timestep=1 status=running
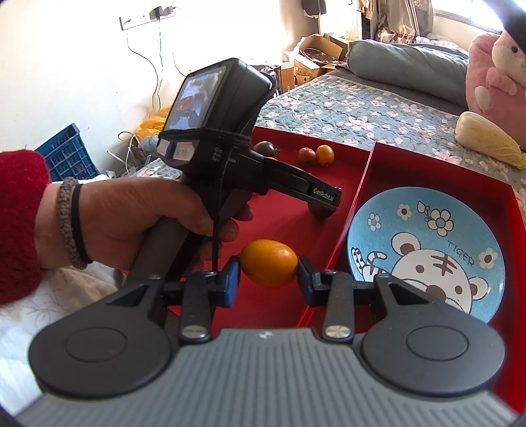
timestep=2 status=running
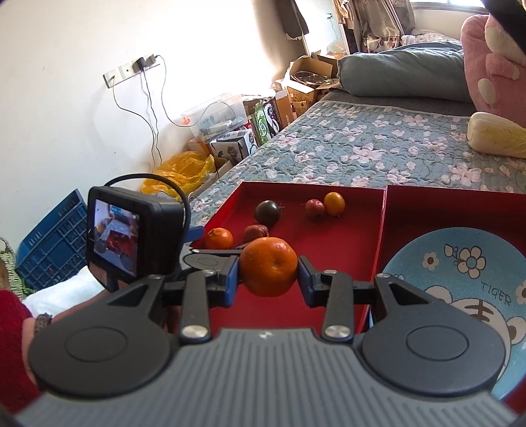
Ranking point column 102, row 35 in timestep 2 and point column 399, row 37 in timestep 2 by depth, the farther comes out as point column 399, row 37 in timestep 2.
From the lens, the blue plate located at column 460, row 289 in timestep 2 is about 0.19 metres away.
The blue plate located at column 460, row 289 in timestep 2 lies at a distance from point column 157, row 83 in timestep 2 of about 1.50 metres.
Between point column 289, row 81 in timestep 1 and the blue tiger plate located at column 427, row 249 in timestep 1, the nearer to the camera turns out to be the blue tiger plate located at column 427, row 249 in timestep 1.
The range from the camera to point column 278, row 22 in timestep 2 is 1.78 metres.
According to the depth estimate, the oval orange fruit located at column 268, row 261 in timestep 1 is 0.12 metres from the camera.
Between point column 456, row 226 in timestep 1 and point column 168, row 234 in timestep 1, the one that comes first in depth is point column 168, row 234 in timestep 1.
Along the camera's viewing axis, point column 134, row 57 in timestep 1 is 0.99 metres out.
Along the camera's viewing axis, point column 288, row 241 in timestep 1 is 0.28 metres out.
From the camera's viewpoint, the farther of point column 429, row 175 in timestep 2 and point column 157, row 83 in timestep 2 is point column 157, row 83 in timestep 2.
